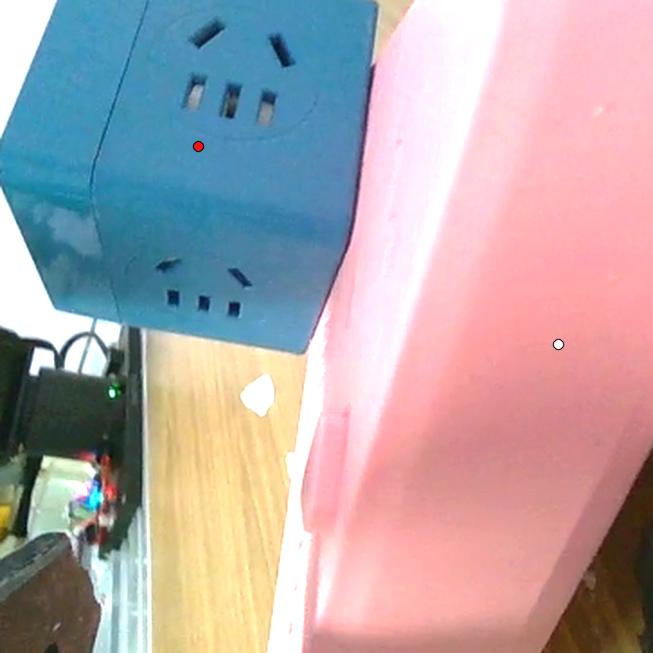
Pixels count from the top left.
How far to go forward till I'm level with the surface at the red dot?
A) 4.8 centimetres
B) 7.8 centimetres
A
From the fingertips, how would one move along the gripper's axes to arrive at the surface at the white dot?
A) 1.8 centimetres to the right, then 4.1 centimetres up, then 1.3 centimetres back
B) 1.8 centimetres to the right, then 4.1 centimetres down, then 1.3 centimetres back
A
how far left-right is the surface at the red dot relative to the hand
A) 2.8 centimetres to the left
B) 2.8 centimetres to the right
A
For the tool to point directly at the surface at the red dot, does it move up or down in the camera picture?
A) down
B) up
B
